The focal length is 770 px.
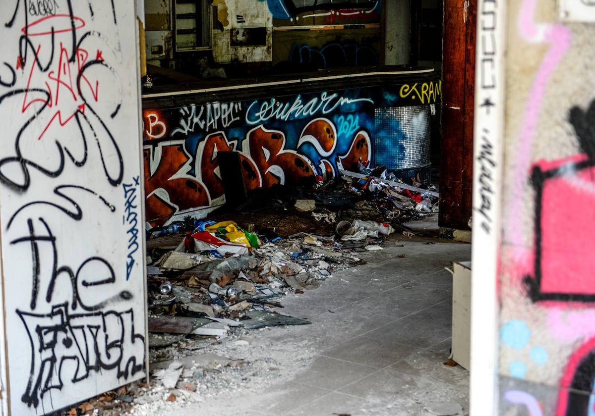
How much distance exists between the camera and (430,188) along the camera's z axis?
14.5m

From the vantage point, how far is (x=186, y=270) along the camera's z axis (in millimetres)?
9031

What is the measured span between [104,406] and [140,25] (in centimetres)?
286

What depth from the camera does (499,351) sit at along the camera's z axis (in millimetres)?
3412

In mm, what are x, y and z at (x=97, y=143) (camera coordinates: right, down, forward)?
(-1416, -456, 5430)

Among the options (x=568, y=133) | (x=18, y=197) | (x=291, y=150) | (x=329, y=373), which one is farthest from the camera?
(x=291, y=150)

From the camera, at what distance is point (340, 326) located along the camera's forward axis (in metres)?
7.59

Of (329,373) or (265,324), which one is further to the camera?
(265,324)

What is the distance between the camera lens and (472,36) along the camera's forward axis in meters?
10.4

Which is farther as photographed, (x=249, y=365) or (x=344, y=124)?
(x=344, y=124)

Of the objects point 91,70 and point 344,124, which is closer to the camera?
point 91,70

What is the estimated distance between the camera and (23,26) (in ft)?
16.1

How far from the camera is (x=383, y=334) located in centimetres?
736

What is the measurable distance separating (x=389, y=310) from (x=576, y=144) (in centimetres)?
506

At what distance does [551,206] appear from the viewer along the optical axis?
329cm

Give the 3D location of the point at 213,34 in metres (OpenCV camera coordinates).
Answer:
(-2.05, -4.23, 18.67)

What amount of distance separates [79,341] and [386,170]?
9357 mm

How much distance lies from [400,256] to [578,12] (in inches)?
288

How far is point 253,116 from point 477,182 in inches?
364

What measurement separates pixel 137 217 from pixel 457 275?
8.61 ft

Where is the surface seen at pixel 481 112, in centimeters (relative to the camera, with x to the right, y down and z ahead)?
(80, -42, 332)

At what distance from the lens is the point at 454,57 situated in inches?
421

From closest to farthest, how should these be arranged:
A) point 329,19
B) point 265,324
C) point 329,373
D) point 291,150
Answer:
point 329,373 → point 265,324 → point 291,150 → point 329,19
